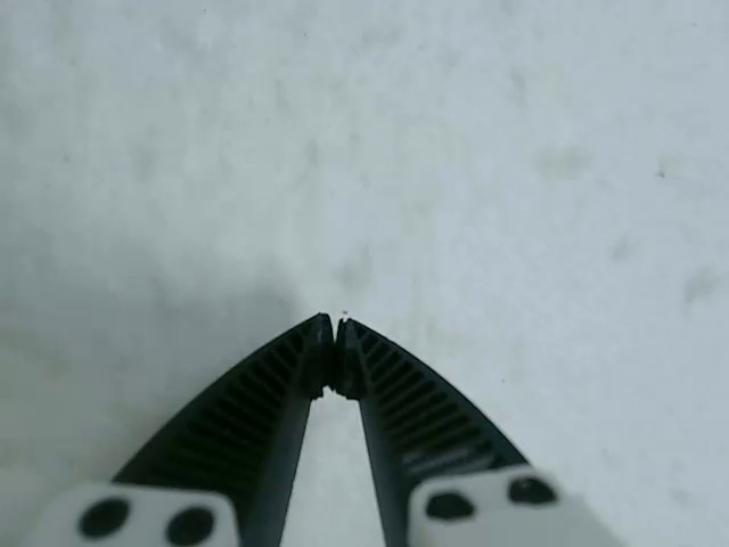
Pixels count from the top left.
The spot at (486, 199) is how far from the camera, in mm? 156 millimeters
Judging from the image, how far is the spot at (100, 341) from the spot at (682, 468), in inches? 7.2 inches
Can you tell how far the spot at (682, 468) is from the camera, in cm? 17.3 centimeters
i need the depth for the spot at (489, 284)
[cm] 15.5 centimeters
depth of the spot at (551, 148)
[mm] 164 millimeters
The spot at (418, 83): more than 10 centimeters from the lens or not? Yes
